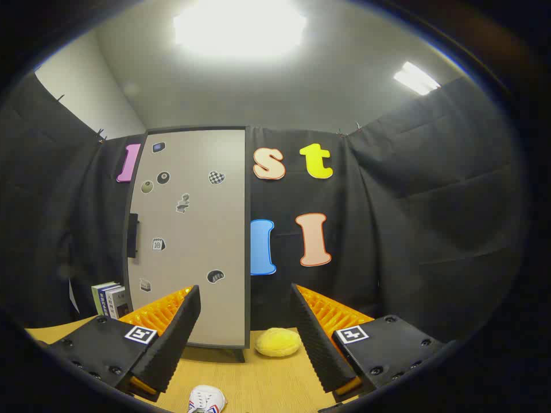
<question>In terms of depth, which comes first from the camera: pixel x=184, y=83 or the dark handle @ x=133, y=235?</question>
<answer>The dark handle @ x=133, y=235.</answer>
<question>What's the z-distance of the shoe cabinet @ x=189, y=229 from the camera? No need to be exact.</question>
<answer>46 cm.</answer>
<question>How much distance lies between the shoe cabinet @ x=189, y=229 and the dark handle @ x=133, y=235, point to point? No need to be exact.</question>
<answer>17 cm.</answer>
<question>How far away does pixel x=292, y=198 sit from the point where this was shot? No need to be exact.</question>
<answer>105 cm.</answer>
